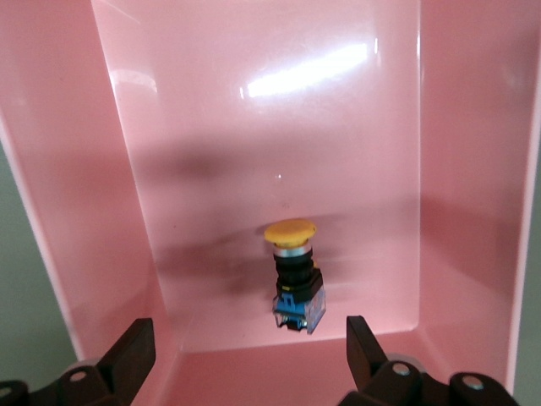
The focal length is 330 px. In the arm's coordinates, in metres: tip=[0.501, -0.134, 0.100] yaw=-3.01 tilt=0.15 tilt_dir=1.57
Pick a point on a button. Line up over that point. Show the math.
Button: pixel (294, 271)
Where the gripper would land: (260, 241)
Error right in the picture ≈ 0.027 m
Error up in the picture ≈ -0.011 m
Picture right, in the arm's axes = (cos(yaw), sin(yaw)) = (cos(-3.01), sin(-3.01)) = (-0.991, -0.131)
Picture up, in the arm's axes = (-sin(yaw), cos(yaw)) = (0.131, -0.991)
Move = error right × picture right + error up × picture up = 0.027 × (-0.991, -0.131) + (-0.011) × (0.131, -0.991) = (-0.028, 0.007) m
Target = tip + move = (0.501, -0.134) + (-0.028, 0.007) = (0.473, -0.127) m
Distance to move = √((-0.028)² + 0.007²) = 0.029 m
Lined up already (within 0.02 m)? 0.029 ≥ 0.02, so no
